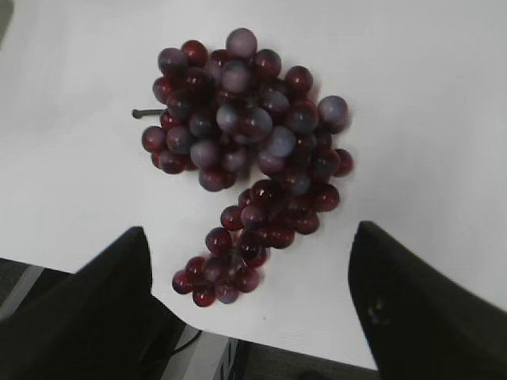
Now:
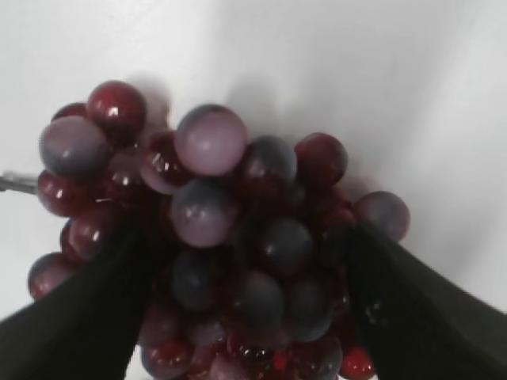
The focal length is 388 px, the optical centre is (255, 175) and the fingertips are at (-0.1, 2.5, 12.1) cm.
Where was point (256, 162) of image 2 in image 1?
[259, 55]
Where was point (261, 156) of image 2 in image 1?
[261, 52]
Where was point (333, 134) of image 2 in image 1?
[305, 66]
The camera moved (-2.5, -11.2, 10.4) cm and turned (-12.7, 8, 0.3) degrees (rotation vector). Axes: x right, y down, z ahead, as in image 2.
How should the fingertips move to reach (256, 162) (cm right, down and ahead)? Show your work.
In image 1: (259, 55)
Lens distortion: small
Without the rotation = (259, 55) rotated by (12.7, -8, -0.3) degrees = (201, -50)
Parallax in y = -50 - 162 = -212 px
Pixels from centre = -50 - 175 = -225 px
Depth = (focal length * move down - pixels from centre * move ahead) / parallax = (388 * (-11.2) - (-225) * 10.4) / (-212) = (-4345.6 - (-2340)) / (-212) = -2005.6 / (-212) = 9.5 cm
Right of the camera = (x - centre x) * depth / focal length = (256 - 255) * 9.5 / 388 = 0.0 cm
Down from the camera = (y - centre y) * depth / focal length = (162 - 175) * 9.5 / 388 = -0.3 cm
Offset = (right, down, depth) - fingertips = (0.0, -0.3, 9.5) - (-0.1, 2.5, 12.1) = (0.1, -2.8, -2.6) cm
Between the fingers? no
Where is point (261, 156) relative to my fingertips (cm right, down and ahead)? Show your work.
In image 1: (261, 52)
Lens distortion: small
Without the rotation = (261, 52) rotated by (12.7, -8, -0.3) degrees = (203, -53)
Parallax in y = -53 - 156 = -209 px
Pixels from centre = -53 - 175 = -228 px
Depth = (focal length * move down - pixels from centre * move ahead) / parallax = (388 * (-11.2) - (-228) * 10.4) / (-209) = (-4345.6 - (-2371.2)) / (-209) = -1974.4 / (-209) = 9.4 cm
Right of the camera = (x - centre x) * depth / focal length = (261 - 255) * 9.4 / 388 = 0.1 cm
Down from the camera = (y - centre y) * depth / focal length = (156 - 175) * 9.4 / 388 = -0.5 cm
Offset = (right, down, depth) - fingertips = (0.1, -0.5, 9.4) - (-0.1, 2.5, 12.1) = (0.2, -3.0, -2.7) cm
Between the fingers? no
